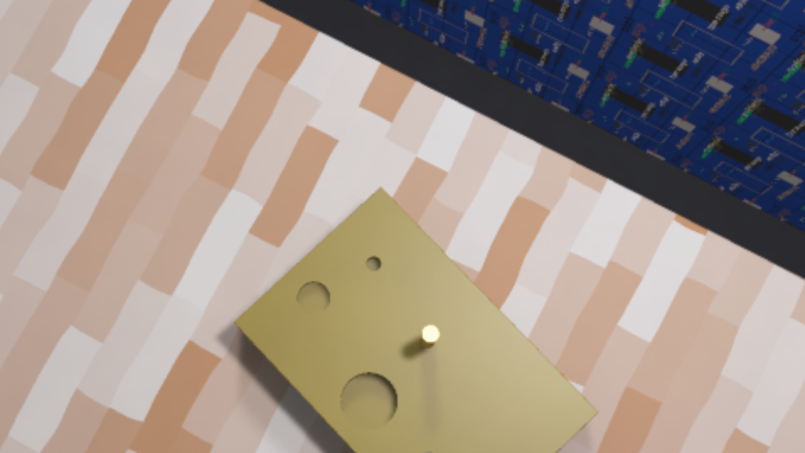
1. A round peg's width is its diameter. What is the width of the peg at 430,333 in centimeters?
1
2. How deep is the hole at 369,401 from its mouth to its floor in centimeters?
1
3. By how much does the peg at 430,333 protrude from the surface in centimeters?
4
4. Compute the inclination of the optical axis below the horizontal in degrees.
78
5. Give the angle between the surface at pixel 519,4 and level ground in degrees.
90
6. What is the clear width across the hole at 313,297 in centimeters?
2
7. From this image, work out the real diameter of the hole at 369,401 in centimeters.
3
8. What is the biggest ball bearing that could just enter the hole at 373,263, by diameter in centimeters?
1
